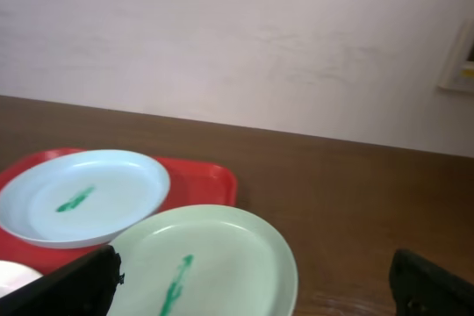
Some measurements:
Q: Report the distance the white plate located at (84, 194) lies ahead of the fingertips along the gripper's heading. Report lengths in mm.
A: 239 mm
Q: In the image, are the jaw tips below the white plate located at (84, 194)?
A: Yes
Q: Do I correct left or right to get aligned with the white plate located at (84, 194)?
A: Left
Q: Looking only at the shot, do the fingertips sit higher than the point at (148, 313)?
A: Yes
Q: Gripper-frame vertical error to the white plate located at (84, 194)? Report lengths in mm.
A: Down by 124 mm
